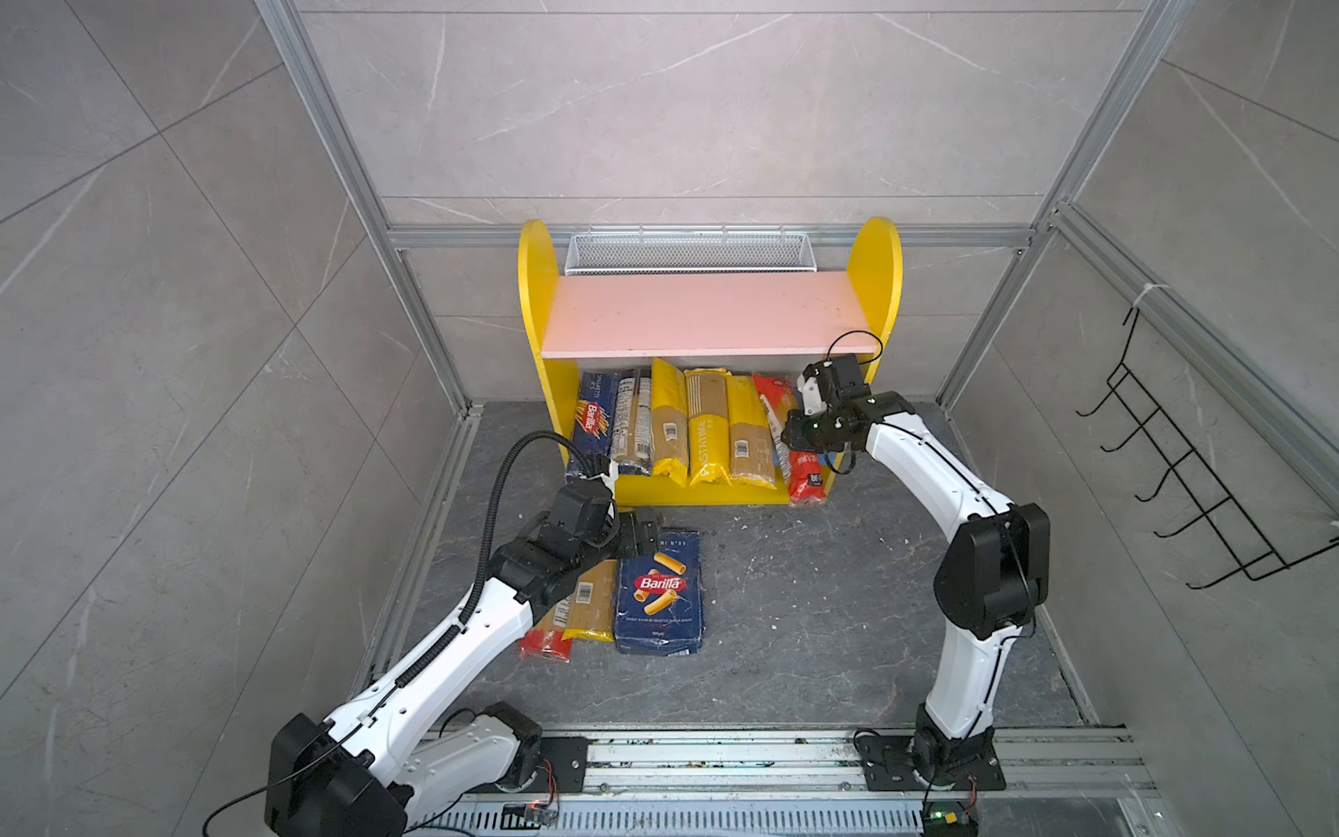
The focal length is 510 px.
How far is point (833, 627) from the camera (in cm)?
88.6
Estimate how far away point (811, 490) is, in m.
0.838
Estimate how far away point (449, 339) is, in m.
1.134
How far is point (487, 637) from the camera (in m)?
0.482
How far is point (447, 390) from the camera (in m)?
1.209
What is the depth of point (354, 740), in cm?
40.2
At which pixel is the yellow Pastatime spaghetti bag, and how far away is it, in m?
(708, 390), 1.023 m
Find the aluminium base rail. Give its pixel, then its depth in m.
(634, 771), 0.760 m
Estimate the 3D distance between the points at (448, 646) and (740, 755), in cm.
51.0
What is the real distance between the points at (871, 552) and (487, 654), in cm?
73.8
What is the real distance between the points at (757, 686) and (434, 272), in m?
0.971
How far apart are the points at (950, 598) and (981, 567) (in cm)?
6.5
